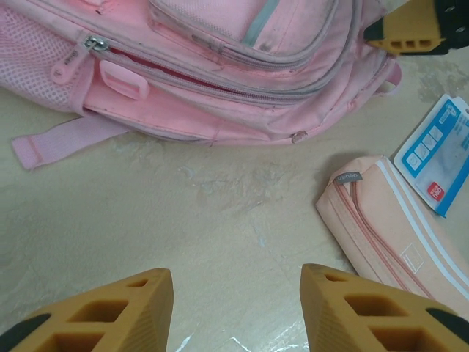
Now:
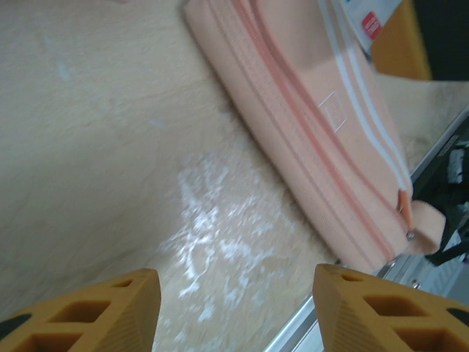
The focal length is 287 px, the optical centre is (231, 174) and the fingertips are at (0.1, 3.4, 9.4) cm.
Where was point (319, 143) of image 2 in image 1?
[404, 282]
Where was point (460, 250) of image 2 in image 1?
out of view
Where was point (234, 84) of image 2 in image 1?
[345, 244]
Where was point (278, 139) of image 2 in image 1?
[375, 279]
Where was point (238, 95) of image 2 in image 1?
[348, 251]
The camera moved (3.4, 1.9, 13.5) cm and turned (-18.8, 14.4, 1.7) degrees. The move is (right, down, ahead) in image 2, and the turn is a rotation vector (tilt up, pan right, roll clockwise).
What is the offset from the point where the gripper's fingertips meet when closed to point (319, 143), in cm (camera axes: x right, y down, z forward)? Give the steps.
In image 1: (404, 282)
Lens distortion: small, but the parallax is too slight for a reliable depth
Depth ≈ 17.0 cm
Right of the camera = (x − centre x) × depth ÷ focal length = (319 − 231) × 17.0 ÷ 287 = 5.2 cm
Down from the camera = (y − centre y) × depth ÷ focal length = (143 − 174) × 17.0 ÷ 287 = -1.8 cm
Offset = (right, down, depth) − fingertips = (5.2, -1.8, 17.0) − (0.1, 3.4, 9.4) = (5.1, -5.2, 7.6) cm
Would the fingertips close on that exact spot? no
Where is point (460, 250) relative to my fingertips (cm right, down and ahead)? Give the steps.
In image 1: out of view, so can't triangulate
Depth ≈ 25.0 cm
Right of the camera ≈ 20.3 cm
Down from the camera ≈ 6.7 cm
Offset = (right, down, depth) − fingertips = (20.3, 6.7, 25.0) − (0.1, 3.4, 9.4) = (20.2, 3.3, 15.6) cm
Would the fingertips close on that exact spot? no
